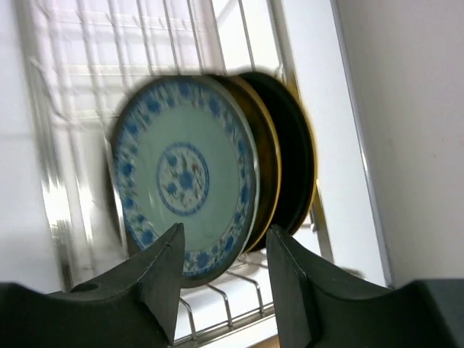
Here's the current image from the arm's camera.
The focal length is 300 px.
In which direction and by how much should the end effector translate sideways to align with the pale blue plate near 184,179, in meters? It's 0.032 m left.
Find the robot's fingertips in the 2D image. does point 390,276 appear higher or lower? In the 2D image, point 390,276 appears lower than the robot's fingertips.
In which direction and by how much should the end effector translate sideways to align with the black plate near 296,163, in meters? It's 0.048 m right.
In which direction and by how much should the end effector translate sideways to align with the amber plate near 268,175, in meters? It's 0.028 m right.
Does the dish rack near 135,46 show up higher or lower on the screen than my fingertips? In the image, the dish rack near 135,46 appears higher than the fingertips.
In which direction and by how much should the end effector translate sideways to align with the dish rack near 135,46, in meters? It's 0.098 m left.
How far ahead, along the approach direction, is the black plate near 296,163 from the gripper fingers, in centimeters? Approx. 6.6 cm.
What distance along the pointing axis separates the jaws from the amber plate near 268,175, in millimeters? 55 mm.
